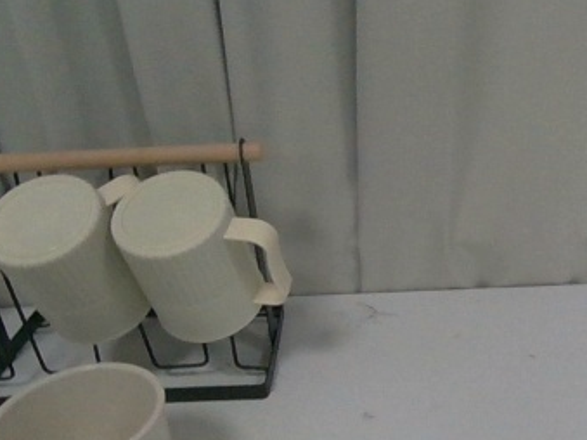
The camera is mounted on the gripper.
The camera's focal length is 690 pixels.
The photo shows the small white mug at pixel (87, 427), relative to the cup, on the left.
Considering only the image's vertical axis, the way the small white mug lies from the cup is down.
